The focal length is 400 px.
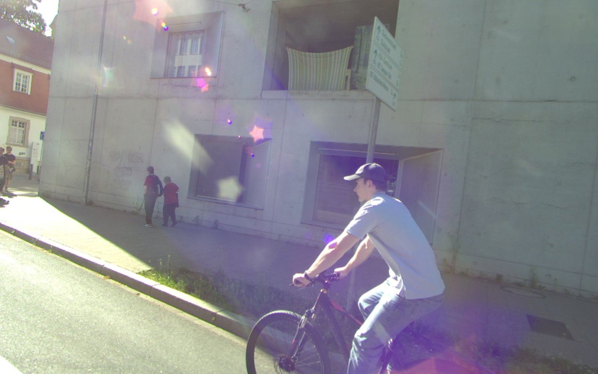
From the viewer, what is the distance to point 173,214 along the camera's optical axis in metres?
11.2

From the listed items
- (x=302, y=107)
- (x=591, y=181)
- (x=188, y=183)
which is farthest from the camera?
(x=188, y=183)

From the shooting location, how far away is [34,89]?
2871 cm

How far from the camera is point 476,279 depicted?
28.4 ft

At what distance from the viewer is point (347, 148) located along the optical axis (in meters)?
10.4

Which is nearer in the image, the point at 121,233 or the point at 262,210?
the point at 121,233

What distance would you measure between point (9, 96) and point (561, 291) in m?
32.6

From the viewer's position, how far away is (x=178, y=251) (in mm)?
7890

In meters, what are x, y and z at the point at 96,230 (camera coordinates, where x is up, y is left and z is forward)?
(-0.98, 4.81, 9.20)

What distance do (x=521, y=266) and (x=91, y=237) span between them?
9078mm

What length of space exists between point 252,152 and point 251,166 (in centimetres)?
40

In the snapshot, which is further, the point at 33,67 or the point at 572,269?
the point at 33,67

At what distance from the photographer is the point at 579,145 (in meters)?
8.29

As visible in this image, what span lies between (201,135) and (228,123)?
1.02 m

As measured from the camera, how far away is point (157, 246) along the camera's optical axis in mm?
8103

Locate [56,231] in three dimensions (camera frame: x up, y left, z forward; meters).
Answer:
(-0.94, 5.37, 8.54)

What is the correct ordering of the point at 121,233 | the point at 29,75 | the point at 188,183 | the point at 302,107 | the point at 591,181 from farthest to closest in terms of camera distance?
the point at 29,75 → the point at 188,183 → the point at 302,107 → the point at 121,233 → the point at 591,181

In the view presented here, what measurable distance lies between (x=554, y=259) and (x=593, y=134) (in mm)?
2471

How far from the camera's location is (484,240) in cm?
889

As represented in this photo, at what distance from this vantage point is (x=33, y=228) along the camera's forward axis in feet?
28.3

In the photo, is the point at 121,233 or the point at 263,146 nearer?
the point at 121,233

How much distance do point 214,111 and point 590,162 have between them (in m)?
9.21

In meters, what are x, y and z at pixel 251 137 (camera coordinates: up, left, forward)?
(1.34, 1.36, 11.35)
